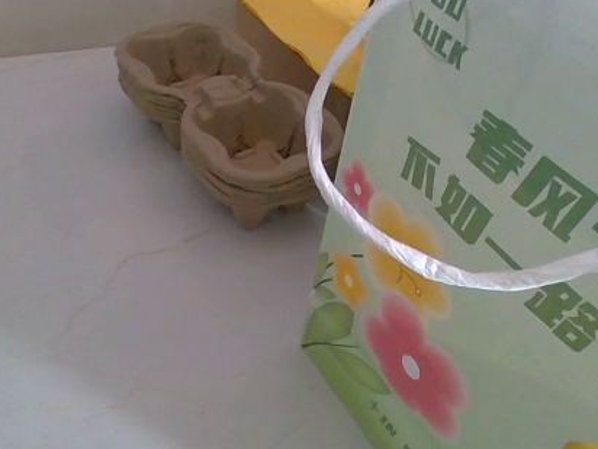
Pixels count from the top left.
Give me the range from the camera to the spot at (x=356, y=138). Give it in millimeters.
about 239 millimeters
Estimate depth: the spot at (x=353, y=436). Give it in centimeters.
about 32.6 centimeters
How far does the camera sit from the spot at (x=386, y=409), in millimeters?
about 291 millimeters
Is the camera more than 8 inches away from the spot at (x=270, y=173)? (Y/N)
Y
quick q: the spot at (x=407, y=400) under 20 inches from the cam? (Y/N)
Y
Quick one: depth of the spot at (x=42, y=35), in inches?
about 22.8 inches
